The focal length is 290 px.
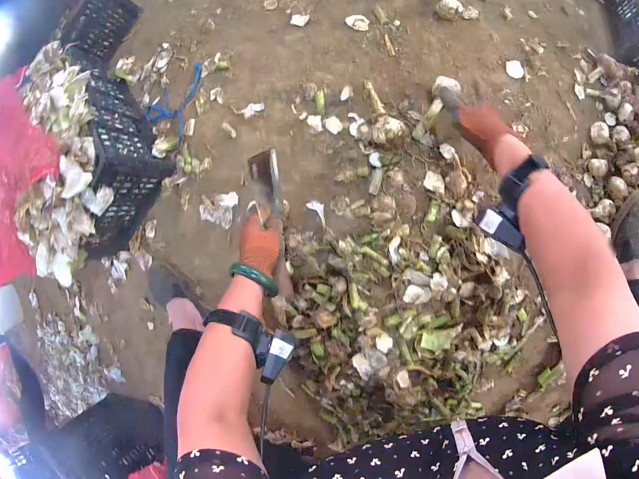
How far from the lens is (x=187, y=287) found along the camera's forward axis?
23.18 inches

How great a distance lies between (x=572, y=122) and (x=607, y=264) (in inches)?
16.06

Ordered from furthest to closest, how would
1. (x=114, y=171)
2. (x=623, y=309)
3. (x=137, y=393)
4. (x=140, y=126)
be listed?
(x=137, y=393) → (x=140, y=126) → (x=114, y=171) → (x=623, y=309)

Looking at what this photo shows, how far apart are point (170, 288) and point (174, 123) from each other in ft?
1.193

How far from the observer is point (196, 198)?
55.7 cm

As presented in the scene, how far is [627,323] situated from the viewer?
140 mm

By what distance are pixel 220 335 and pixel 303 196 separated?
272mm

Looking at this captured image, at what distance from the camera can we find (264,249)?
0.393 metres

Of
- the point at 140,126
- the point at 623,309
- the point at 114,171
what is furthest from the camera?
the point at 140,126

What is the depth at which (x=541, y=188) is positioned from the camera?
221 mm

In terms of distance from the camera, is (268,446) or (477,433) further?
(268,446)

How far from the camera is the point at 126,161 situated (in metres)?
0.439

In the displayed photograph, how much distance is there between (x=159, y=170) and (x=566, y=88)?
2.789ft

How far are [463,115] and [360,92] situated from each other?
204mm

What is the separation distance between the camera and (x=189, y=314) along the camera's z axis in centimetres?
52.6

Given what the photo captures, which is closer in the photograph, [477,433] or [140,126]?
[477,433]

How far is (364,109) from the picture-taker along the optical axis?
45.1 cm

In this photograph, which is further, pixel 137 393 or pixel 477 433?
pixel 137 393

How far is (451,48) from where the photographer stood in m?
0.407

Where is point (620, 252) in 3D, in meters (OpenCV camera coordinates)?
(0.543, 0.040, 0.316)

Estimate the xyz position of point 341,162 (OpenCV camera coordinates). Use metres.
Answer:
(0.034, -0.126, 0.466)

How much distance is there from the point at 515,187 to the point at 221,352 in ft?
1.187

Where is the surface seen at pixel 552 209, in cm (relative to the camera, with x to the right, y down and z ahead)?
(21.5, -2.4, 20.7)
